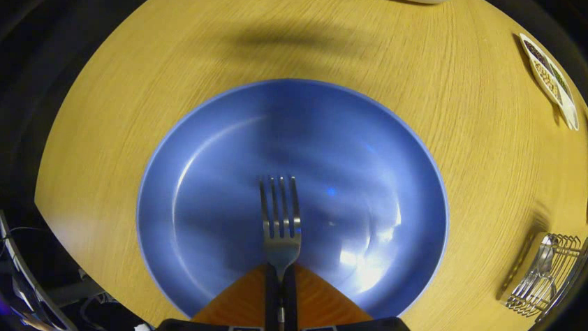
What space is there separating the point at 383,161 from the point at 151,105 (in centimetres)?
20.9

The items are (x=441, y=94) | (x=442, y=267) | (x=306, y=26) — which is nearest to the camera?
(x=442, y=267)

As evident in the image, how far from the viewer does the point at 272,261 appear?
132 mm

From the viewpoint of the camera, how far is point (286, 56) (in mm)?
174

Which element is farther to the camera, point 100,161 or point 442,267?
point 100,161

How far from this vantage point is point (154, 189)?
14.0 centimetres

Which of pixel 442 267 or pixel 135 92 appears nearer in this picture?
pixel 442 267

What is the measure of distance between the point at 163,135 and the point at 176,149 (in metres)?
0.05

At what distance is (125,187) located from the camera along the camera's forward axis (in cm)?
17.1

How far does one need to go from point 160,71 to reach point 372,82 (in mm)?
203

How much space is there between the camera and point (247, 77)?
0.570ft

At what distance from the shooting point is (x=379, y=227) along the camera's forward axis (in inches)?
5.40

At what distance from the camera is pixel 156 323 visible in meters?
0.14

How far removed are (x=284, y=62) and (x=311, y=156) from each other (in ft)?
0.32

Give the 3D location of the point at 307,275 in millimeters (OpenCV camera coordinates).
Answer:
(8, 72, 117)

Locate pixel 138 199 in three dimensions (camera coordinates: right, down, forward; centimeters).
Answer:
(-10.8, 2.5, 13.1)

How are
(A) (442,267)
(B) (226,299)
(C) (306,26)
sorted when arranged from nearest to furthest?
(B) (226,299) < (A) (442,267) < (C) (306,26)

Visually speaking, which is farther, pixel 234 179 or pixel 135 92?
pixel 135 92

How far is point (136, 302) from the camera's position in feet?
0.49

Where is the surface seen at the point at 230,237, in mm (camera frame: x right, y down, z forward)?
(-44, 56, 145)

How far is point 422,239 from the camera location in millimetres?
125

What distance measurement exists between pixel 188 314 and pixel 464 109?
0.937ft

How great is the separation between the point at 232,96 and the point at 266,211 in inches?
3.49
